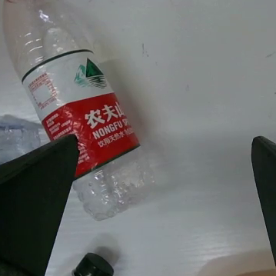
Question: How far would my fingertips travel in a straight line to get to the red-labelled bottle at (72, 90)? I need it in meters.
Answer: 0.106 meters, roughly.

